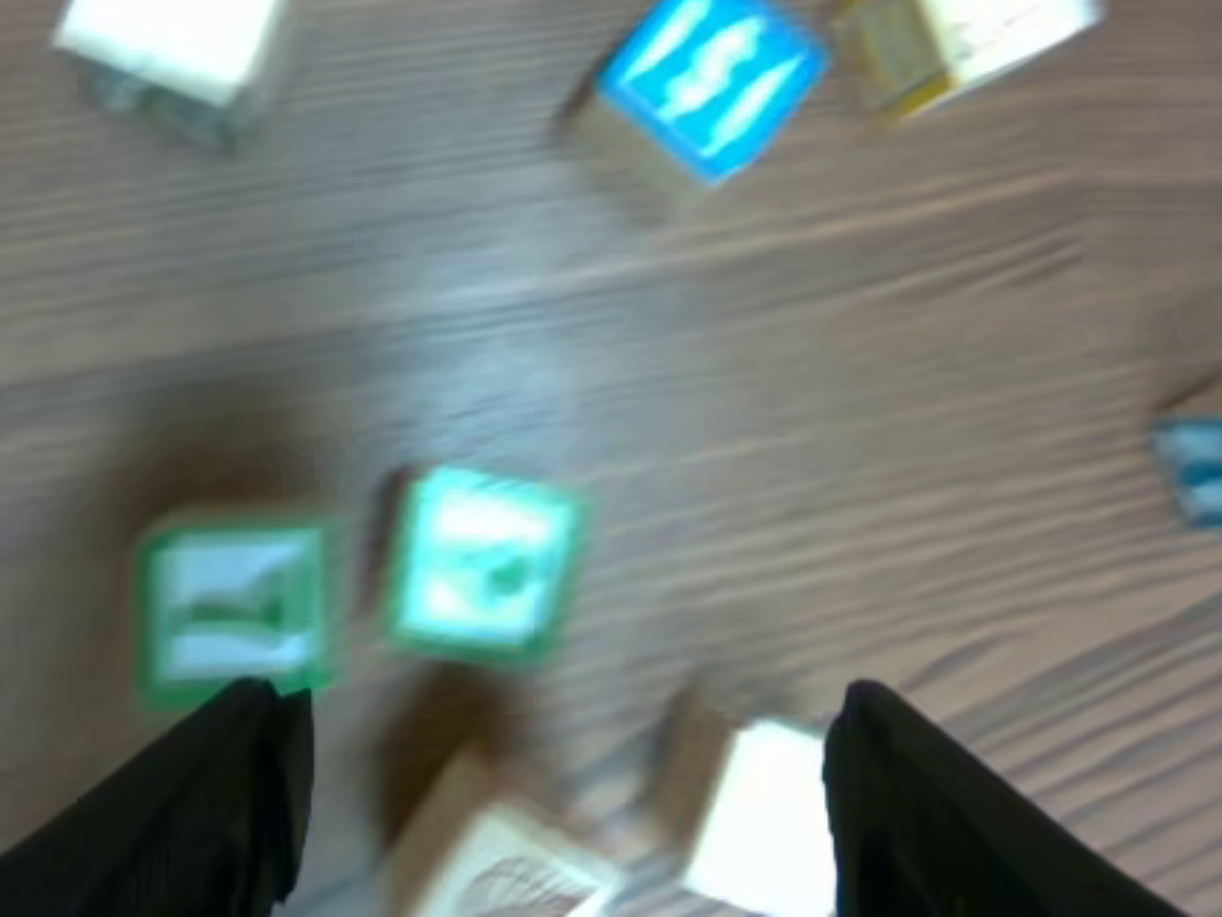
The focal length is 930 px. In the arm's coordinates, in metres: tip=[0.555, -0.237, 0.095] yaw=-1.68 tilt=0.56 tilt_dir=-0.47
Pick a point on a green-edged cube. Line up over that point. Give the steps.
Green-edged cube: at (492, 529)
Going straight down, the gripper lands at: (448, 625)
Gap right in the picture ~ 0.007 m
Gap up in the picture ~ 0.017 m
Picture right, in the arm's axes = (cos(yaw), sin(yaw)) = (cos(-1.68), sin(-1.68)) = (-0.109, -0.994)
Picture up, in the arm's axes = (-sin(yaw), cos(yaw)) = (0.994, -0.109)
Move = gap right * picture right + gap up * picture up = 0.007 * (-0.109, -0.994) + 0.017 * (0.994, -0.109) = (0.016, -0.009) m
Goal = tip + move = (0.555, -0.237) + (0.016, -0.009) = (0.571, -0.246) m
Distance to move = sqrt(0.016**2 + (-0.009)**2) = 0.018 m
Lined up to begin with (within 0.02 m)? 0.018 < 0.02, so yes
